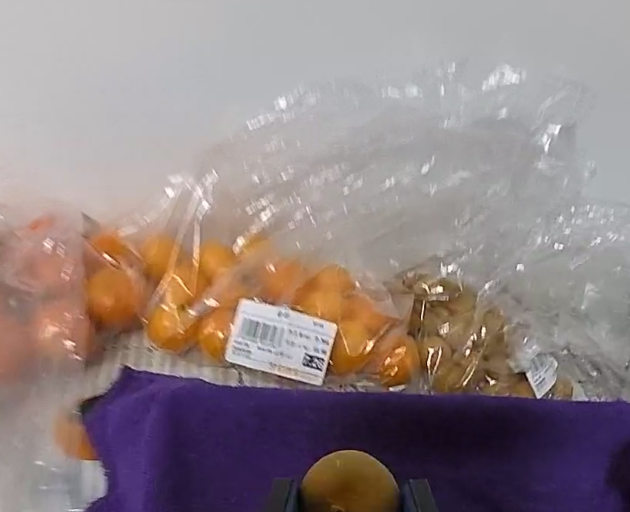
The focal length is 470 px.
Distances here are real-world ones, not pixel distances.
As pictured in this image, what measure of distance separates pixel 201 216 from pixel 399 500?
20.0 cm

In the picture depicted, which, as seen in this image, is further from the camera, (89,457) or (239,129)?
(239,129)

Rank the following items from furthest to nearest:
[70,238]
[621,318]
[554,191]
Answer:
[621,318] → [554,191] → [70,238]

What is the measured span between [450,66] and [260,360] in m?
0.225

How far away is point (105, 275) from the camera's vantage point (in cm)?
26.8

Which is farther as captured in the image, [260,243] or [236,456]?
[260,243]

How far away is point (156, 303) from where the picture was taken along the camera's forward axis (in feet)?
0.858

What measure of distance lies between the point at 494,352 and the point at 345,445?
0.122 meters

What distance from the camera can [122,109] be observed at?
27.3 cm

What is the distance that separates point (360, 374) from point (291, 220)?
101 mm

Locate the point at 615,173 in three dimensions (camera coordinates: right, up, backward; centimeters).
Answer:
(26.2, 9.0, -35.7)

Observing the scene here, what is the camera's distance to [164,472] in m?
0.172

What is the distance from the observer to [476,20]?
272 mm

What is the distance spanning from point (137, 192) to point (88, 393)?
138mm

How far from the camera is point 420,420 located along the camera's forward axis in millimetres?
231

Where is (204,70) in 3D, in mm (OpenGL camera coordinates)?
(-67, 117, -270)

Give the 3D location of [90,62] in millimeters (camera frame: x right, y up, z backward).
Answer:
(-136, 127, -250)

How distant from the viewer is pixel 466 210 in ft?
1.030

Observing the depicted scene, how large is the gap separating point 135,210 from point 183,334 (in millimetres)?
89

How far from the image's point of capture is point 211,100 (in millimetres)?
283

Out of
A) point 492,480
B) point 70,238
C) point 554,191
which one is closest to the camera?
point 492,480

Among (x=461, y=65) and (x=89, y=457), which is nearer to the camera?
(x=89, y=457)

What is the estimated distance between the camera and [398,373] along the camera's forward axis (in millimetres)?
277
